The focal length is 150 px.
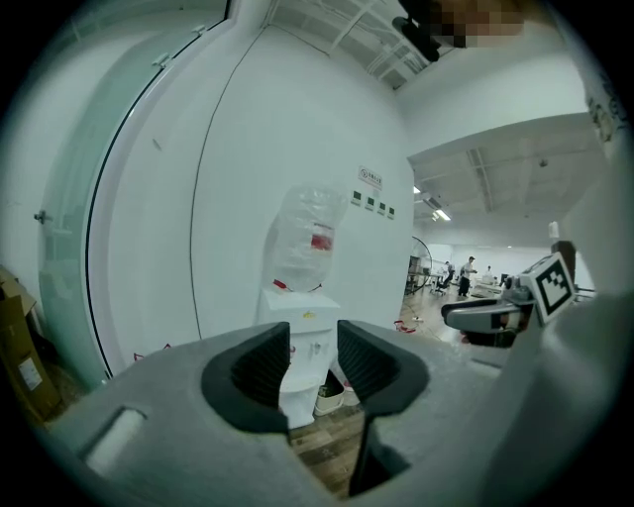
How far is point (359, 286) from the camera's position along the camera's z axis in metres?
1.03

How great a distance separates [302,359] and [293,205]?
661 millimetres

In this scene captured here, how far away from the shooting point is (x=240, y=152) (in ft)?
2.02

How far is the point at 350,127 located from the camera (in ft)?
3.03

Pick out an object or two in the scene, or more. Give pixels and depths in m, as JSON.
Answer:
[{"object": "dispenser", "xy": [300, 309], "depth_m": 0.521}]

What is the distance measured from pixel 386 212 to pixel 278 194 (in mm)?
870

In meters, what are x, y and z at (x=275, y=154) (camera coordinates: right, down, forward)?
(-0.215, -0.511, 0.703)

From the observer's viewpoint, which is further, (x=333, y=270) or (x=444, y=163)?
(x=444, y=163)

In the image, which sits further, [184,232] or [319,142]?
[319,142]

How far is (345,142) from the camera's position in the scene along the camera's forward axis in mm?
909

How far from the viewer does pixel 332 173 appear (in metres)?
0.87

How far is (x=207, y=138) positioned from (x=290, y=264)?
74.7 cm

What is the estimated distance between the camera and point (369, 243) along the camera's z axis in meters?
1.05

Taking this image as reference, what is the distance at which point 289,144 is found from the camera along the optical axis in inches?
28.82

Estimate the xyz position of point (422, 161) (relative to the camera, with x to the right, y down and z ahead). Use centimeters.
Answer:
(115.9, -97.2, 128.7)

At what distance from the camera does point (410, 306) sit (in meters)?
3.25

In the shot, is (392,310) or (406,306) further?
(406,306)

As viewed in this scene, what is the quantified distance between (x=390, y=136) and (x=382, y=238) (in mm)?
1045
